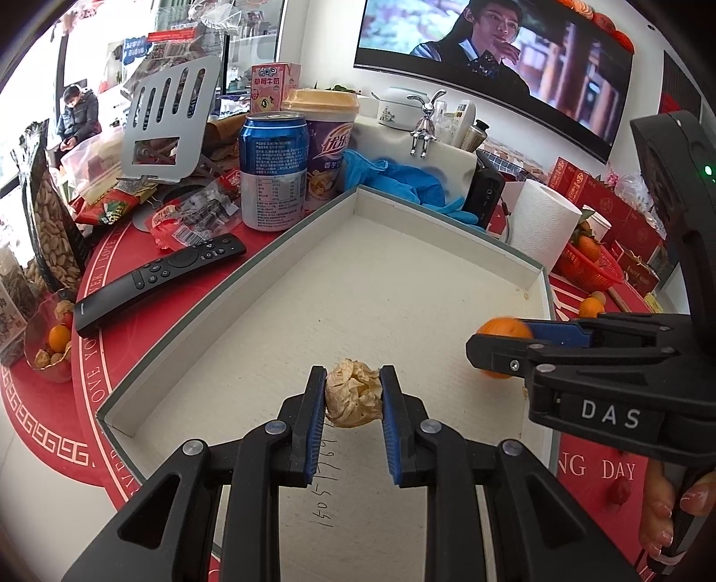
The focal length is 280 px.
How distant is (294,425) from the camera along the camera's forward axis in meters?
0.078

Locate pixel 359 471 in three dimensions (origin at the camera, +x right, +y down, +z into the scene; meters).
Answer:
(0.004, 0.081, 0.117)

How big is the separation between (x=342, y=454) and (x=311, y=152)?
0.256 meters

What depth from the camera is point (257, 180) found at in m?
0.206

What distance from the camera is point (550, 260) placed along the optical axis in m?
0.254

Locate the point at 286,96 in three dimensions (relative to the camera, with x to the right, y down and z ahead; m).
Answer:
(-0.064, -0.206, 0.208)

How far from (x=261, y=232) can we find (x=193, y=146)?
0.361 ft

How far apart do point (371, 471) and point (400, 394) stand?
0.183ft

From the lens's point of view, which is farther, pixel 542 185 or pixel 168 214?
pixel 542 185

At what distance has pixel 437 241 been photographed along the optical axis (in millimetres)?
263

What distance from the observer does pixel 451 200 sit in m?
0.290

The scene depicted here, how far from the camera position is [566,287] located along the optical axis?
0.919 feet

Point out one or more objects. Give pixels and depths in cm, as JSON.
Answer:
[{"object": "blue drink can", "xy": [273, 170], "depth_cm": 20.2}, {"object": "papery husked fruit", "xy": [354, 394], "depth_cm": 9.7}, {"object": "black remote", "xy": [157, 278], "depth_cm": 16.6}]

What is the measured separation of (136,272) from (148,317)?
0.038 meters

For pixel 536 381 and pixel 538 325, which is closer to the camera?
pixel 536 381

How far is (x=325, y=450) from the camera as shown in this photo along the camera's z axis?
4.80 inches

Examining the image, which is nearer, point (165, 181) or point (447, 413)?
point (447, 413)

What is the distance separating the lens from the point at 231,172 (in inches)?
10.83
